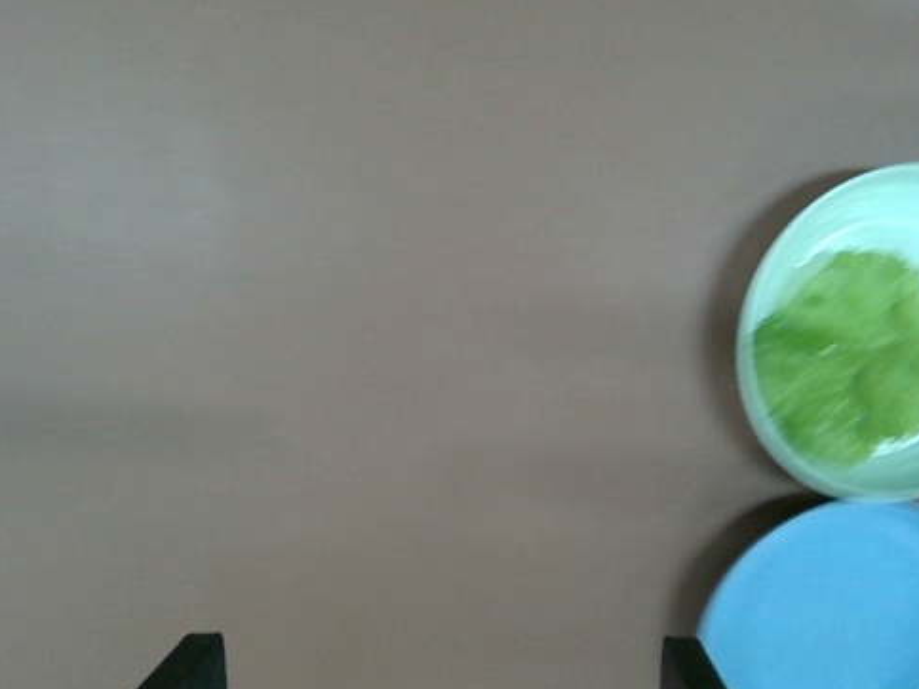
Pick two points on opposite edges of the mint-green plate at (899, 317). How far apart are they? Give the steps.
Real size ≈ 19.7 cm
Opposite edges: (899, 166), (899, 499)
Size in the image = 499 - 166 = 333 px
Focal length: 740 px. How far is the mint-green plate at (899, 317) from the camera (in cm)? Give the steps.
Depth = focal length · real size / size in the image = 740 · 19.7 / 333 = 43.8 cm
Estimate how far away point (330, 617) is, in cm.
45.6
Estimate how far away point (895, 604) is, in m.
0.48
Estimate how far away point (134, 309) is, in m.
0.41
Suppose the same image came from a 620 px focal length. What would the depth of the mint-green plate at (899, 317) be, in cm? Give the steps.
Depth = focal length · real size / size in the image = 620 · 19.7 / 333 = 36.7 cm
